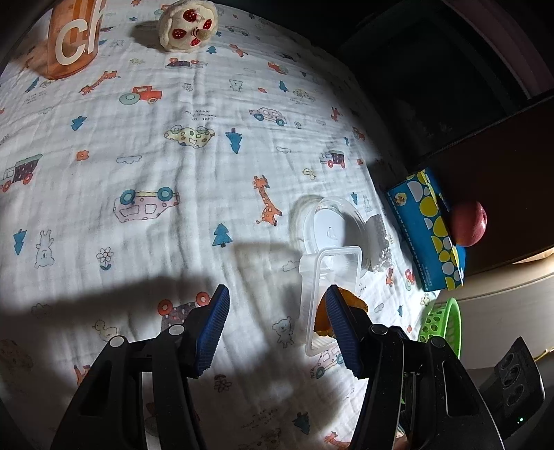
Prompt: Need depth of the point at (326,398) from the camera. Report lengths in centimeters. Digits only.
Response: 16.4

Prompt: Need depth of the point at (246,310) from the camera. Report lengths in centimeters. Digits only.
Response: 15.6

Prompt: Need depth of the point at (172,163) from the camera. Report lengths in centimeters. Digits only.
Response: 15.3

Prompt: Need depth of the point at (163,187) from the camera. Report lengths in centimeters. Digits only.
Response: 14.5

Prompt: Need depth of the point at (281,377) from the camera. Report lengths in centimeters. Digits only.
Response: 15.2

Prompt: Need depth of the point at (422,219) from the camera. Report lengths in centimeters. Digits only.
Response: 29.8

